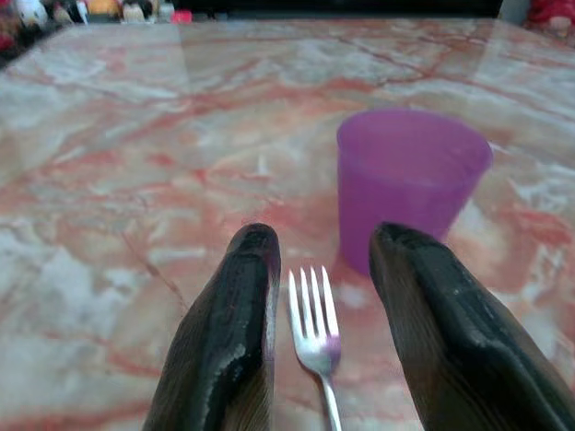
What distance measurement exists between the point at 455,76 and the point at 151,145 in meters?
0.399

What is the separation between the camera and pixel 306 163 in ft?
1.056

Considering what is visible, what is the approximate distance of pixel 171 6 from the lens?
118.8cm

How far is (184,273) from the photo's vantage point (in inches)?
8.93

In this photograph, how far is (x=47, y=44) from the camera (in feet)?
1.988

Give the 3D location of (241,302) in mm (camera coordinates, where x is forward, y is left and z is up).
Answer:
(65, 8, -15)

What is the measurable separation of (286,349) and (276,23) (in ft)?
2.240

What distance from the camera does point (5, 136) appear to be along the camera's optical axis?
1.189 ft

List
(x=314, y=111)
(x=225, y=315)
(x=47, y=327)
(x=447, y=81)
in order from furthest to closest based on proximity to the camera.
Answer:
(x=447, y=81)
(x=314, y=111)
(x=47, y=327)
(x=225, y=315)

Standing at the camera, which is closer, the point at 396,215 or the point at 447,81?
the point at 396,215

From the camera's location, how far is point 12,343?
191 mm

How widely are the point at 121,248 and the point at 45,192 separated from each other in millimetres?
103

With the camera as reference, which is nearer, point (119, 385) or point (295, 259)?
point (119, 385)

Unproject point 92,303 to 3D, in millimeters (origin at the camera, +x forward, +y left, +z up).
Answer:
(210, 110, -50)

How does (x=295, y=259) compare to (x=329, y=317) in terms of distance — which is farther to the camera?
(x=295, y=259)

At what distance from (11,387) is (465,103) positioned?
46.8 cm

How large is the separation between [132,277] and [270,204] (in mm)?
107

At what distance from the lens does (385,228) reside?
0.321 feet

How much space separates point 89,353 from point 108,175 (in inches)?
6.56

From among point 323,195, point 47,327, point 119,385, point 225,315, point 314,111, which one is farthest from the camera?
point 314,111

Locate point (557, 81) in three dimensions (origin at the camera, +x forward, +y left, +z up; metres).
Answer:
(0.490, -0.358, 0.177)

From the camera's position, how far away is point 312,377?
0.178 meters

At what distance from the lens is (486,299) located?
0.064m
